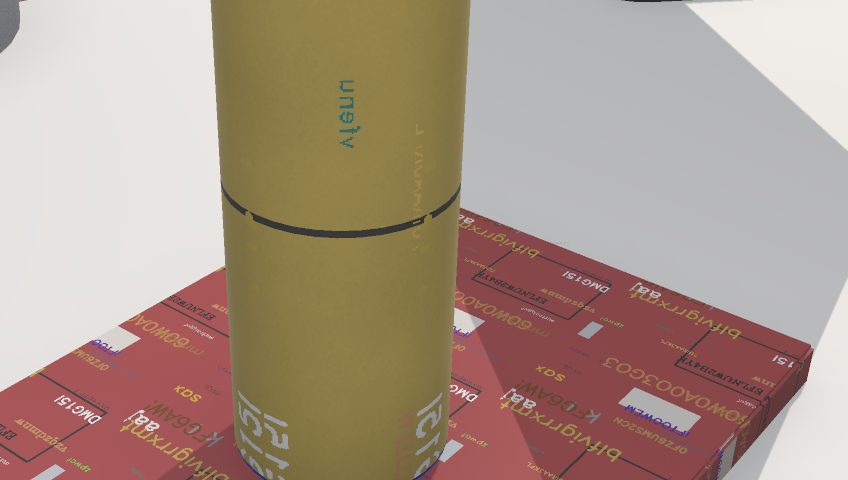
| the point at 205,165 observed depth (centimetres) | 47.6 |
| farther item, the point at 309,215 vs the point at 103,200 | point at 103,200 |
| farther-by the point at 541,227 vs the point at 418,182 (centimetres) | 18.1 |
